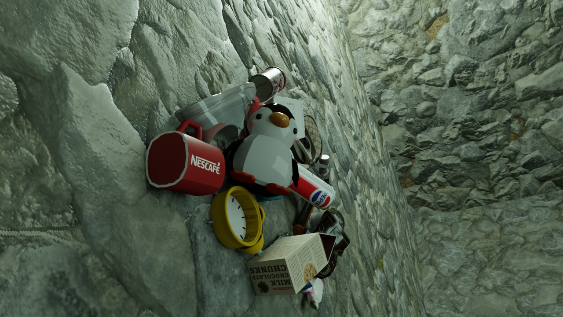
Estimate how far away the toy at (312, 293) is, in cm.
100.7
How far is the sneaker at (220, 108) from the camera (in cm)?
77.1
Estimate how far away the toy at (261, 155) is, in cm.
81.7
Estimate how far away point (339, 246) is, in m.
0.98
